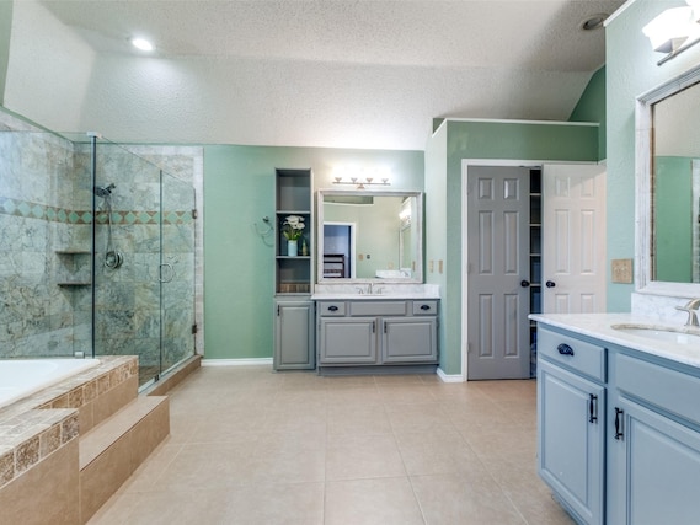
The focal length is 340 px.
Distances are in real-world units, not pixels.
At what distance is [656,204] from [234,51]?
10.7ft

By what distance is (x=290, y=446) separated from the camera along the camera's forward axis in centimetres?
213

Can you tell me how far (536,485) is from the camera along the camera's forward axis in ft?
5.56

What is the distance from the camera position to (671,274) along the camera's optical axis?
4.96ft

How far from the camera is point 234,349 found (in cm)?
387

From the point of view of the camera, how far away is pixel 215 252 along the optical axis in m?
3.87

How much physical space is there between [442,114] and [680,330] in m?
2.88

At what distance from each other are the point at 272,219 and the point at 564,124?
314cm

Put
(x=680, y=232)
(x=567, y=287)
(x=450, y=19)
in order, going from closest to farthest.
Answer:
(x=680, y=232), (x=450, y=19), (x=567, y=287)

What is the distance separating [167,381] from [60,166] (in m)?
2.08

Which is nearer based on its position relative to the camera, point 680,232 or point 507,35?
point 680,232

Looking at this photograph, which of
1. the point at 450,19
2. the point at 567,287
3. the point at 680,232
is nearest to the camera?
the point at 680,232

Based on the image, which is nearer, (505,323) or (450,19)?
(450,19)

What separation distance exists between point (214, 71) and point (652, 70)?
3.28 meters

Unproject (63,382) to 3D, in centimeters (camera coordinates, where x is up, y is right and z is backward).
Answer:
(-62, -148, -181)

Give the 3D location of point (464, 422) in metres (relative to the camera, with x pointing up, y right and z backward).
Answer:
(-1.16, 0.83, -2.39)

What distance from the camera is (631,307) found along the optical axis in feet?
5.51

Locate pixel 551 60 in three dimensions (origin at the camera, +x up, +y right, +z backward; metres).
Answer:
(1.84, 1.84, -2.99)

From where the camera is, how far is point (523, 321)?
10.5 ft

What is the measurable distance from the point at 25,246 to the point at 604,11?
483 cm

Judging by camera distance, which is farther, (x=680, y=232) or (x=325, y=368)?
(x=325, y=368)

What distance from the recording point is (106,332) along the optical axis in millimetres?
3171

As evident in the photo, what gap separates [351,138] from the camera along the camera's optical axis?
12.3ft
